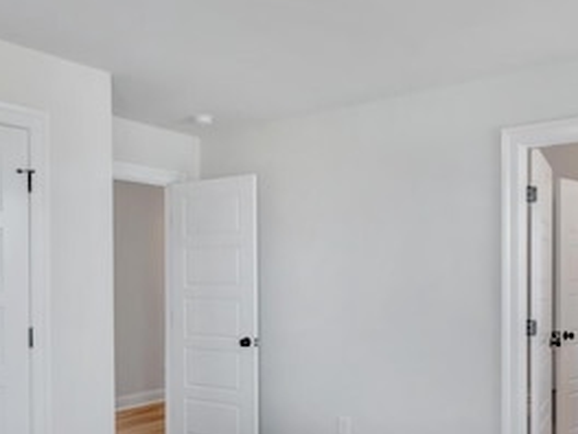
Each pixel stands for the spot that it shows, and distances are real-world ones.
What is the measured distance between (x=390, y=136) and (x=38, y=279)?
2133 millimetres

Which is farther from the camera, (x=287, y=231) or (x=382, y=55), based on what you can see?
(x=287, y=231)

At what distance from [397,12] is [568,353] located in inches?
102

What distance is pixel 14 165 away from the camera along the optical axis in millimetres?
3186

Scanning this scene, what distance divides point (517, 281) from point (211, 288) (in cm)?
211

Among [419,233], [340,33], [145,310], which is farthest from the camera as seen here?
[145,310]

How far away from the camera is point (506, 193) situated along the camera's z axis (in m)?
3.52

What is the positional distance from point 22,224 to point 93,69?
91 centimetres

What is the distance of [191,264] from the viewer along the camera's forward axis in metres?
4.74

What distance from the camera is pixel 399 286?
3915 millimetres

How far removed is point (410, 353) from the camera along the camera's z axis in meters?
3.84

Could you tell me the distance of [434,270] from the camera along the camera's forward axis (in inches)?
149

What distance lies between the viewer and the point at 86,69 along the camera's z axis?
3547 millimetres

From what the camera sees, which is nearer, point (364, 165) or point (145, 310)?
point (364, 165)

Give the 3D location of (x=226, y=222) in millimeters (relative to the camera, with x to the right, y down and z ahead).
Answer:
(-412, 52, 4535)

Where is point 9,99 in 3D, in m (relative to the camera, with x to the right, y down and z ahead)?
(-1.29, -0.53, 3.23)

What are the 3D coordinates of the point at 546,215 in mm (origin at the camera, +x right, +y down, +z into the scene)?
(1510, 1, 3815)

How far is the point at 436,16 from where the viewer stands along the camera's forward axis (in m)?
2.85

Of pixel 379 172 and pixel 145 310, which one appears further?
pixel 145 310

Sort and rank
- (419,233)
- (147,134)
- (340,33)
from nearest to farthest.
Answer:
(340,33), (419,233), (147,134)

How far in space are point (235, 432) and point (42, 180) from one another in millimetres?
2128

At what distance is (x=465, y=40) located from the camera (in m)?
3.12

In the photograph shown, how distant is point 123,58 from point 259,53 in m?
0.67
